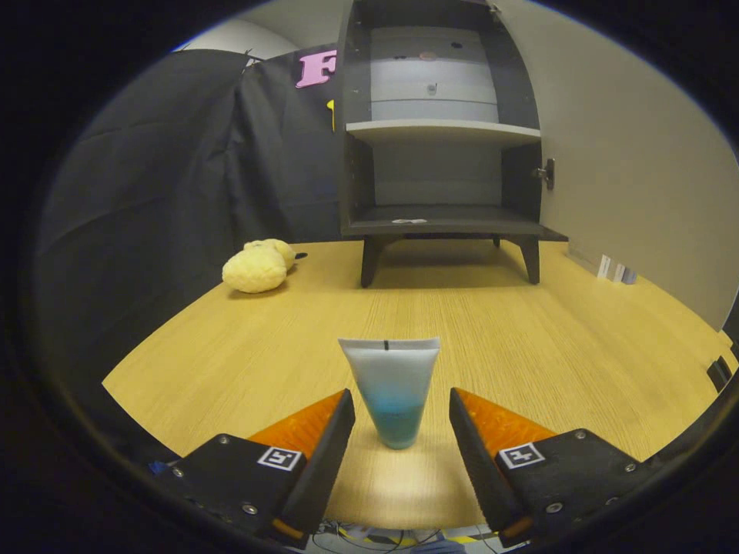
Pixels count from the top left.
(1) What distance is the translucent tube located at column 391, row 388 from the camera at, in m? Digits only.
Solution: 0.111
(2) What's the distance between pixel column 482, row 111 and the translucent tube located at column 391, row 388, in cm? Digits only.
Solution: 72.7
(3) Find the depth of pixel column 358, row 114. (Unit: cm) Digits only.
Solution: 41.0
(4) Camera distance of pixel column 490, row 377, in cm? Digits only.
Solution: 21.2
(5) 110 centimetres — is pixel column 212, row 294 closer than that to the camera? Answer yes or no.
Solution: Yes.
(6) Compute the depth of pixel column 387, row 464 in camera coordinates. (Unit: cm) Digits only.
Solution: 14.0
